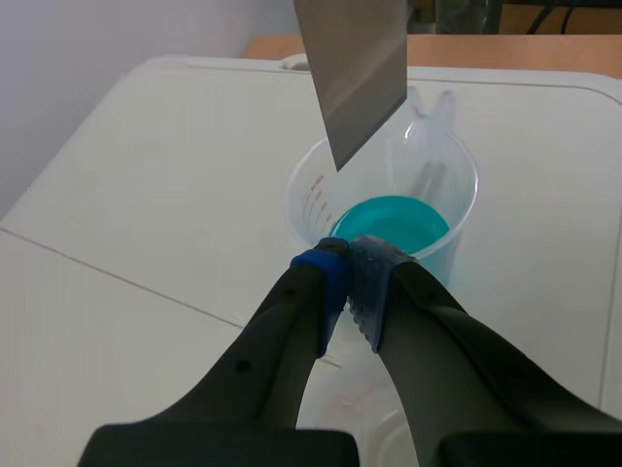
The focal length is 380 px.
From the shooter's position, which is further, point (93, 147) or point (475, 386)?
point (93, 147)

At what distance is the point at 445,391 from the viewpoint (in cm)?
7.7

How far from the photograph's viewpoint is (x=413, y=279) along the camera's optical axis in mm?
97

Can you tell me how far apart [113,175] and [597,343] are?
433mm

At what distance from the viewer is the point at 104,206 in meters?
0.38

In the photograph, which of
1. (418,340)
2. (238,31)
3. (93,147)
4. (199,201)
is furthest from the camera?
(238,31)

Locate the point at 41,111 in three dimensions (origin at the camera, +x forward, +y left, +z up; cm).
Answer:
(52.2, 37.7, 17.9)

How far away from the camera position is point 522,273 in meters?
0.23

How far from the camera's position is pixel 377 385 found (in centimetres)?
22.4

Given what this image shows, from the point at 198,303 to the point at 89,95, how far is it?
1.523 feet

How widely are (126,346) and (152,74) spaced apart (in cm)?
35.6

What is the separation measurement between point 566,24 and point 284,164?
74.7 centimetres

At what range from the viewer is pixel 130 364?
0.921 ft

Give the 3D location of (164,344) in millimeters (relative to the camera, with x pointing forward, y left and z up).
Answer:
(281, 110, -77)

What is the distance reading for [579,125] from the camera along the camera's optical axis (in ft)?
0.90

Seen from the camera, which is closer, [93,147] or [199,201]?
[199,201]

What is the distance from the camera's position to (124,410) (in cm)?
26.3

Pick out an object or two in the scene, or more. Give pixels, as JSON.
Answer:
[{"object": "clear beaker", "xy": [302, 189]}]
